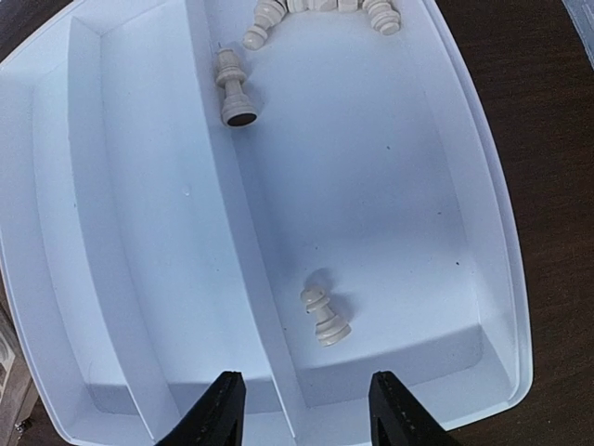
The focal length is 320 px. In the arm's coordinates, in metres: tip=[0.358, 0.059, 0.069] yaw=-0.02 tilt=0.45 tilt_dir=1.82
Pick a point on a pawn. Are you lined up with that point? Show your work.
Pawn: pixel (332, 329)
Spot straight below the gripper: (319, 342)
Gap right in the image ≈ 0.006 m
Gap up in the image ≈ 0.006 m
Image right, in the arm's axes = (cos(yaw), sin(yaw)) = (cos(-0.02), sin(-0.02)) = (1.000, -0.020)
Image up, in the arm's axes = (-sin(yaw), cos(yaw)) = (0.020, 1.000)
Move = gap right × image right + gap up × image up = 0.006 × (1.000, -0.020) + 0.006 × (0.020, 1.000) = (0.006, 0.006) m
Target = tip + move = (0.358, 0.059) + (0.006, 0.006) = (0.364, 0.065) m
Length of the move = √(0.006² + 0.006²) = 0.008 m
Lined up (within 0.02 m)? 0.008 < 0.02, so yes
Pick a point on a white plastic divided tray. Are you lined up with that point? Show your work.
White plastic divided tray: pixel (168, 232)
Spot straight below the gripper: (319, 342)
Gap right in the image ≈ -0.079 m
Gap up in the image ≈ 0.051 m
Image right, in the arm's axes = (cos(yaw), sin(yaw)) = (cos(-0.02), sin(-0.02)) = (1.000, -0.020)
Image up, in the arm's axes = (-sin(yaw), cos(yaw)) = (0.020, 1.000)
Move = gap right × image right + gap up × image up = -0.079 × (1.000, -0.020) + 0.051 × (0.020, 1.000) = (-0.078, 0.053) m
Target = tip + move = (0.358, 0.059) + (-0.078, 0.053) = (0.280, 0.112) m
Length of the move = √((-0.078)² + 0.053²) = 0.094 m
Lined up (within 0.02 m)? 0.094 ≥ 0.02, so no
